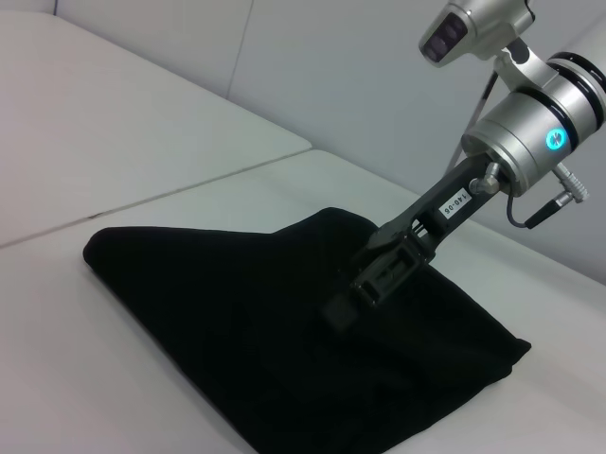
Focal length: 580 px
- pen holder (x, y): not found
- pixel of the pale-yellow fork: not in this picture
